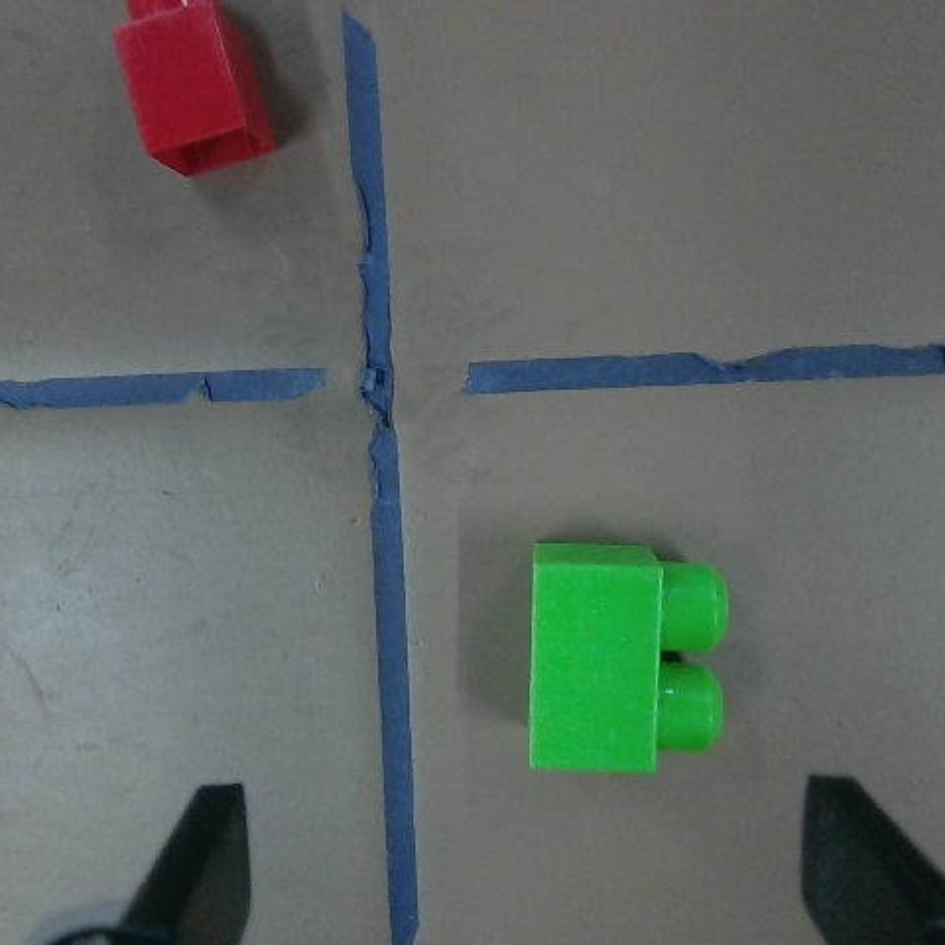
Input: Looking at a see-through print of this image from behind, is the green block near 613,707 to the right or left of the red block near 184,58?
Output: Left.
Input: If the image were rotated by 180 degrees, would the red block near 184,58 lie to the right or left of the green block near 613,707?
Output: Right.
